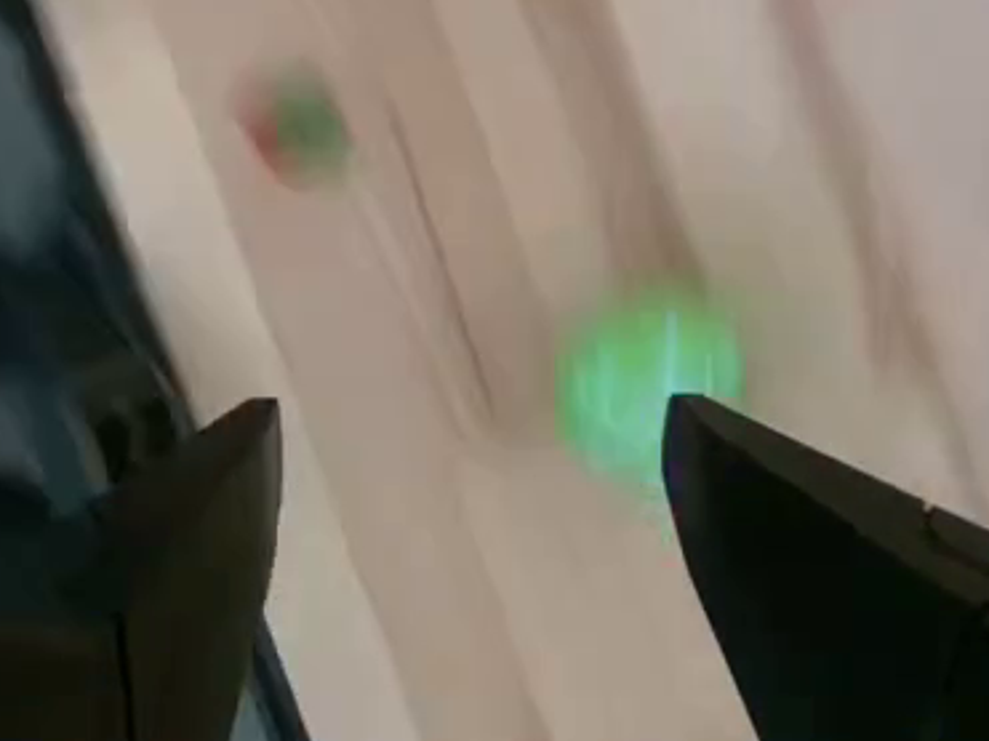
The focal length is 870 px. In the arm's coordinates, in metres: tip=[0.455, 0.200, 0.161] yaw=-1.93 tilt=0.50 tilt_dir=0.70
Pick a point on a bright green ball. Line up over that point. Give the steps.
Bright green ball: pixel (659, 347)
Going straight down, the gripper lands at: (637, 305)
Gap right in the image: about 0.007 m
Gap up in the image: about -0.009 m
Image right, in the arm's axes = (cos(yaw), sin(yaw)) = (cos(-1.93), sin(-1.93)) = (-0.352, -0.936)
Image up, in the arm's axes = (-sin(yaw), cos(yaw)) = (0.936, -0.352)
Move = gap right * image right + gap up * image up = 0.007 * (-0.352, -0.936) + (-0.009) * (0.936, -0.352) = (-0.011, -0.003) m
Goal = tip + move = (0.455, 0.200) + (-0.011, -0.003) = (0.444, 0.197) m
Distance to move = sqrt((-0.011)^2 + (-0.003)^2) = 0.011 m
Lined up already (within 0.02 m)? 0.011 < 0.02, so yes
